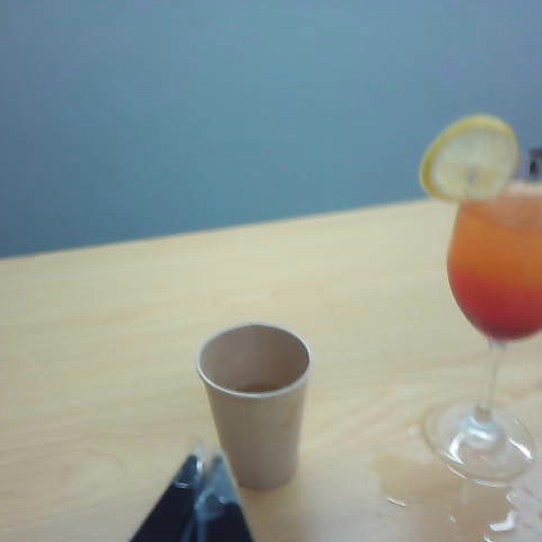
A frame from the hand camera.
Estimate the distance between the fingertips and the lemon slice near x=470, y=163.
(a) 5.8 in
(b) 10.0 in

b

